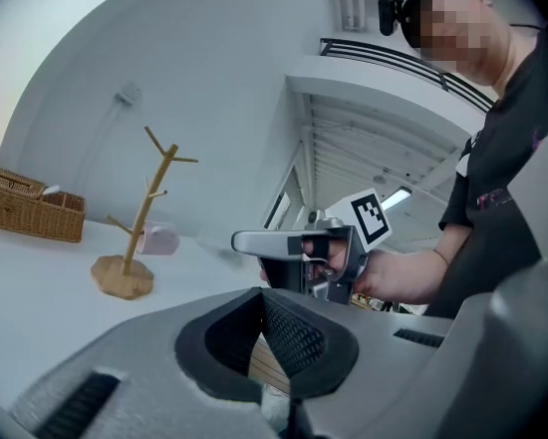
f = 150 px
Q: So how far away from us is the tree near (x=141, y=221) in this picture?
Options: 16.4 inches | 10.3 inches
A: 10.3 inches
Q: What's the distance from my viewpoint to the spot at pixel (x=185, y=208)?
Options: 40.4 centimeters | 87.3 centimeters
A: 87.3 centimeters
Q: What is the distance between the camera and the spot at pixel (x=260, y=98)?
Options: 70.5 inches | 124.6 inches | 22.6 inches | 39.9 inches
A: 39.9 inches
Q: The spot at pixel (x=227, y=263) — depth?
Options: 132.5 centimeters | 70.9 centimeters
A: 70.9 centimeters
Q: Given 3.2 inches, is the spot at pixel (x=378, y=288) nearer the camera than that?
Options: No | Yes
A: No
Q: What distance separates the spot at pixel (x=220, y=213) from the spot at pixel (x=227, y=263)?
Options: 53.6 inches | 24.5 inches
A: 24.5 inches
